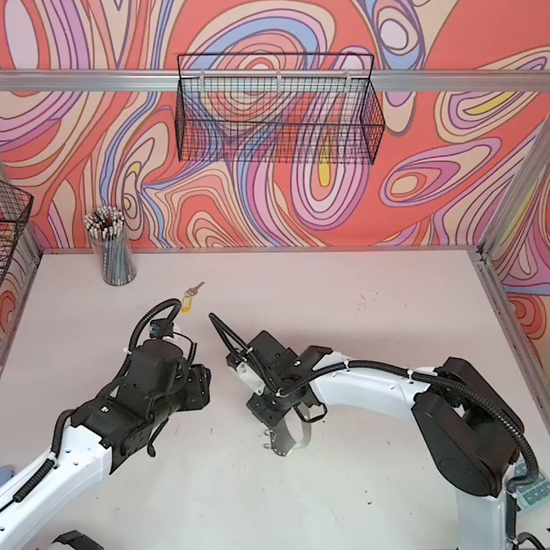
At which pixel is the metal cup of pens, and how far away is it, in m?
(107, 227), 1.036 m
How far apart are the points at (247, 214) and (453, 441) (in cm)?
82.6
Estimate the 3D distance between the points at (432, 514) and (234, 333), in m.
0.474
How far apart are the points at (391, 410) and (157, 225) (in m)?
0.826
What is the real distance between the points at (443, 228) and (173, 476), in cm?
92.0
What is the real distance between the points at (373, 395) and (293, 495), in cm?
35.7
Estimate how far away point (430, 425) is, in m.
0.508
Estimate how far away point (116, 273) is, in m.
1.134
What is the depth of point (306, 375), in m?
0.669
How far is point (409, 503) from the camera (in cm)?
83.8
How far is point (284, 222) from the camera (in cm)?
123.2
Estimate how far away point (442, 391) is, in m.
0.557
